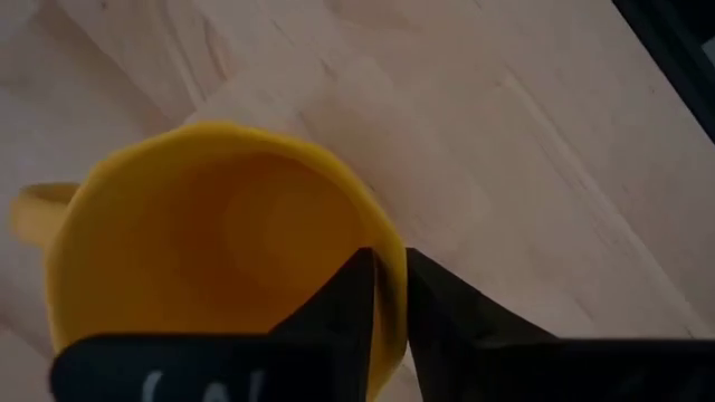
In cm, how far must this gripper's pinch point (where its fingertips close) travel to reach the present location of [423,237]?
8.2

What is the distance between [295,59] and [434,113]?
7.2 centimetres

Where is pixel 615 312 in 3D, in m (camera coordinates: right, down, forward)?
(0.142, 0.060, 0.199)

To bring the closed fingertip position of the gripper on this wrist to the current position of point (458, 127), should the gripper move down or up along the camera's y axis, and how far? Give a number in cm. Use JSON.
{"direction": "up", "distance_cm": 5.8}

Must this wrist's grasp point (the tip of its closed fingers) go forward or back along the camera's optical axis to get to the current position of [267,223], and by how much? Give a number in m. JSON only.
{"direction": "forward", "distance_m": 0.046}

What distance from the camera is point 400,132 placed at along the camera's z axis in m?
0.181

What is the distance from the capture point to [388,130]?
0.180 metres

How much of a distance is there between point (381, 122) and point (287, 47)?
57 millimetres

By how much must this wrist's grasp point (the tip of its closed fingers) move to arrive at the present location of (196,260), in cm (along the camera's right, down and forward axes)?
(-7.2, 0.2, 2.6)

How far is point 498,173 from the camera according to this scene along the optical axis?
0.186 metres

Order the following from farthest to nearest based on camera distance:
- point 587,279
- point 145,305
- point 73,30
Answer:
point 587,279, point 73,30, point 145,305

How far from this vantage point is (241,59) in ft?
0.566

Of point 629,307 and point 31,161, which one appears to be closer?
point 31,161

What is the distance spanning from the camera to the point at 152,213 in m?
0.112

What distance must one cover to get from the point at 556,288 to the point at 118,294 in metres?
0.201

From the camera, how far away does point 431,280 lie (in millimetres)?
81

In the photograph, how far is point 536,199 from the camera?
0.188 metres

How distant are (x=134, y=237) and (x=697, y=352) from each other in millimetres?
125

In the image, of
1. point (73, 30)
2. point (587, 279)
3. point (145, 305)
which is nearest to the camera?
point (145, 305)

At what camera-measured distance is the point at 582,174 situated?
0.188 m

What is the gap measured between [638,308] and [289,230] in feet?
0.643

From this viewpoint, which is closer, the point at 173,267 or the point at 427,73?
the point at 173,267

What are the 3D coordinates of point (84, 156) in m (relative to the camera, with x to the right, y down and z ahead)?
(-0.135, -0.023, 0.175)

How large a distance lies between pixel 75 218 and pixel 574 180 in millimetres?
208

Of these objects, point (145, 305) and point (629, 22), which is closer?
point (145, 305)

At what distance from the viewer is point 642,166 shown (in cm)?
18.9

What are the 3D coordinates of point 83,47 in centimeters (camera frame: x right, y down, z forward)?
(-13.0, -7.4, 16.8)
